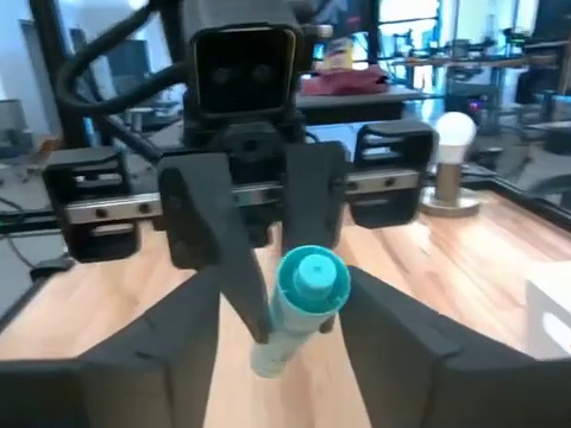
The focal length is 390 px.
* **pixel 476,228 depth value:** 58 cm
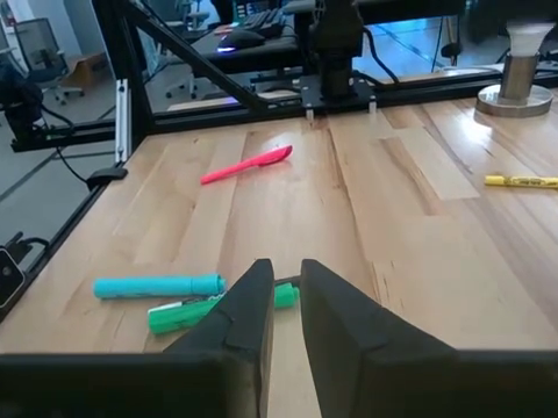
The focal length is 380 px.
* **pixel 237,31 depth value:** 100 cm
